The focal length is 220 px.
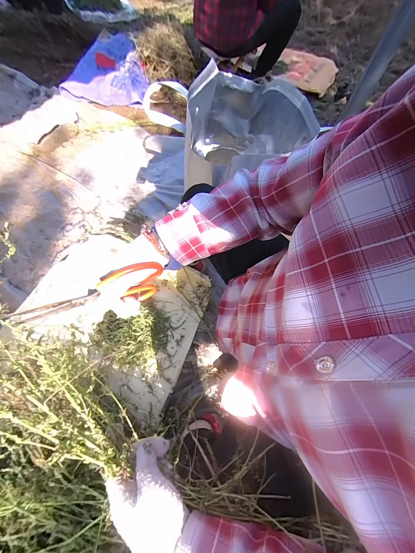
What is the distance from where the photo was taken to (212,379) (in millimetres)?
689

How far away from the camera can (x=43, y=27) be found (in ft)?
4.449

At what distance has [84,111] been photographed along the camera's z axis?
1221 millimetres

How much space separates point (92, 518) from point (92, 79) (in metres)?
1.995

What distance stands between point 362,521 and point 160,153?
136.6 centimetres

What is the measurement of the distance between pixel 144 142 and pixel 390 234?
4.346ft

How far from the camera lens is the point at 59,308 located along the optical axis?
11.54 inches

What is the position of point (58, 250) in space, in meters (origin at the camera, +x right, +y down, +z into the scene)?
(-0.629, -0.110, 0.911)

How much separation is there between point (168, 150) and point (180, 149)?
0.225ft

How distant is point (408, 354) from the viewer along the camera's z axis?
0.132 metres

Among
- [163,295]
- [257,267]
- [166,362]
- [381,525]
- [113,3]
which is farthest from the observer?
[113,3]

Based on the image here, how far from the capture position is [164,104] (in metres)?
1.359

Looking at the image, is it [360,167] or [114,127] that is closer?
[360,167]

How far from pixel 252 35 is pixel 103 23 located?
105.0cm

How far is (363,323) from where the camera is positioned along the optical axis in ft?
0.515

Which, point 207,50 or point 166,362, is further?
point 207,50

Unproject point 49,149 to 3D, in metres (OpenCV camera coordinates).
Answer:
(-0.815, -0.653, 1.111)

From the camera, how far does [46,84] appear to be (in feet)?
4.426

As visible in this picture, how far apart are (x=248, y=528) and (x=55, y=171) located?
1363 mm

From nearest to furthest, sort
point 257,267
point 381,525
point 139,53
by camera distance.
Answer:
point 381,525 < point 257,267 < point 139,53

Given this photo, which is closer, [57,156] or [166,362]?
[166,362]

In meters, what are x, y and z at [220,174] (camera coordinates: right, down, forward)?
(0.033, -0.258, 0.545)

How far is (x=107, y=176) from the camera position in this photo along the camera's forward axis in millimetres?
1087
